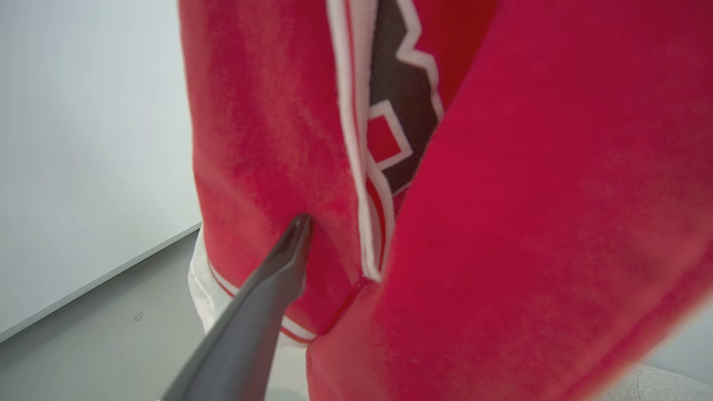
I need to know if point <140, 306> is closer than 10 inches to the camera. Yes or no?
No.
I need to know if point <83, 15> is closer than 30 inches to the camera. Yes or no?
Yes.
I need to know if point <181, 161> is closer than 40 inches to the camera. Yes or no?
Yes.
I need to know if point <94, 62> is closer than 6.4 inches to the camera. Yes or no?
No.
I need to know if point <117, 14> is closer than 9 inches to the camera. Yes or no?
No.
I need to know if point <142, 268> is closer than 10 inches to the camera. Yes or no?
No.
